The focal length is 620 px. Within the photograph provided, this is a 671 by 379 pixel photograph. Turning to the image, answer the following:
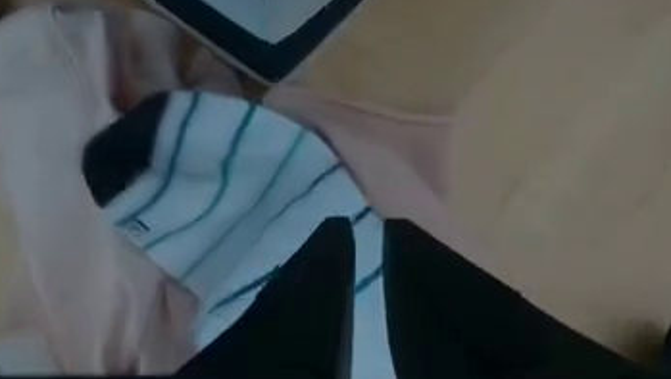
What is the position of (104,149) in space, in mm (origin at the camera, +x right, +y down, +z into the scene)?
(-80, -14, 212)

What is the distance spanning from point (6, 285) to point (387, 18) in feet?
0.659

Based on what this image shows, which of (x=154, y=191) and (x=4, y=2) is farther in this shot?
(x=4, y=2)

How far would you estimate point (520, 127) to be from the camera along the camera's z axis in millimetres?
278

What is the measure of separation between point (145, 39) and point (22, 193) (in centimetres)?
8.2

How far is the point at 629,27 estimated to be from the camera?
0.287 metres

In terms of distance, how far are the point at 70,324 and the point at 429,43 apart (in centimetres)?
19.6

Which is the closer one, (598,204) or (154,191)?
(154,191)

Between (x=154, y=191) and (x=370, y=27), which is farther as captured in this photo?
(x=370, y=27)

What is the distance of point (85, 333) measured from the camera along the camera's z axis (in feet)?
0.840

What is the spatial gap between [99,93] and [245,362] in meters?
0.206

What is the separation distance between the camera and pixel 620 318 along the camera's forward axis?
0.888 ft

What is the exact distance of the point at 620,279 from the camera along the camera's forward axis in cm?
27.3

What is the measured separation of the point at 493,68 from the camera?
281mm

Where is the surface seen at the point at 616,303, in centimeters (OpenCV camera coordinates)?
(11.9, 4.8, 27.1)

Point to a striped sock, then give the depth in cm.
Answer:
[198,183], 22.9 cm

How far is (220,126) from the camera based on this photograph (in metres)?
0.228

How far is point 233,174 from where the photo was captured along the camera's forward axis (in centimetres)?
23.4
